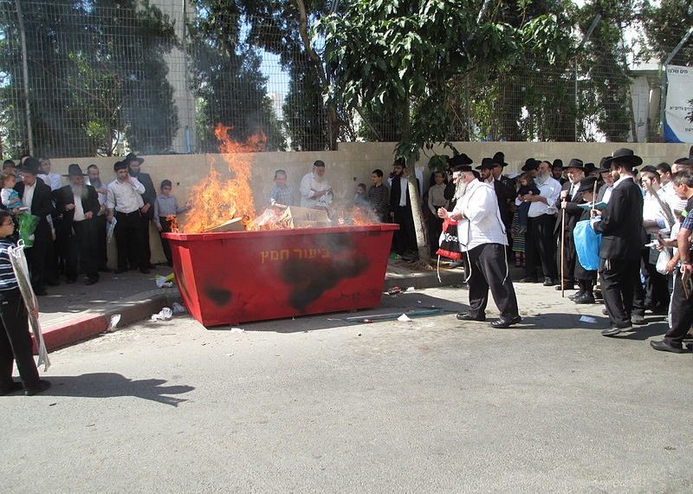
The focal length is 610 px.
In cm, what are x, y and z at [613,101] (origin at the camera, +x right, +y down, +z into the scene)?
(665, -361, 1526)

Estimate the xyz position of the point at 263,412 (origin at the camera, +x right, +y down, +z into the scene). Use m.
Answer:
(-0.61, 1.22, 4.51)

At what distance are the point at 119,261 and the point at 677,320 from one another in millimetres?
8168

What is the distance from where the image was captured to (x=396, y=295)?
921 cm

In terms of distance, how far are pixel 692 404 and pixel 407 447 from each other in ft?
7.61

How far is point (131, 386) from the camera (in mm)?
5168

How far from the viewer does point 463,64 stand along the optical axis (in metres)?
10.2

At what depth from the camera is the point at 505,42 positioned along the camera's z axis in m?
9.90

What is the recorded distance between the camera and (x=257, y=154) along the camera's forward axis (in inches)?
455

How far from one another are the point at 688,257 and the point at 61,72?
9617 millimetres

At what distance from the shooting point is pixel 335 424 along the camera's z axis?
4.28 m

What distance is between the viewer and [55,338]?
658 centimetres

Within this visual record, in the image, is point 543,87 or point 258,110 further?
point 543,87

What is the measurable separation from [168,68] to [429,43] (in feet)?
15.7

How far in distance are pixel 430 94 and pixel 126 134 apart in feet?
17.5

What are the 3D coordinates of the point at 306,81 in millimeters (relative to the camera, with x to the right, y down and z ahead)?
(-790, -3253, 12023)

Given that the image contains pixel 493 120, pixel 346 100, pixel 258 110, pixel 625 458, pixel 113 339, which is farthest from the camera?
pixel 493 120

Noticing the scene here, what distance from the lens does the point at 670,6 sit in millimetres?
17406

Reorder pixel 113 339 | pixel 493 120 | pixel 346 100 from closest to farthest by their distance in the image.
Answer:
pixel 113 339 < pixel 346 100 < pixel 493 120

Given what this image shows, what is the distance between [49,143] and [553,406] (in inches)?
360

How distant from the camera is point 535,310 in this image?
26.4 ft

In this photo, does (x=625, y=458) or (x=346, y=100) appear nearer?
(x=625, y=458)

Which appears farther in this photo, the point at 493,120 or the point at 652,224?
the point at 493,120
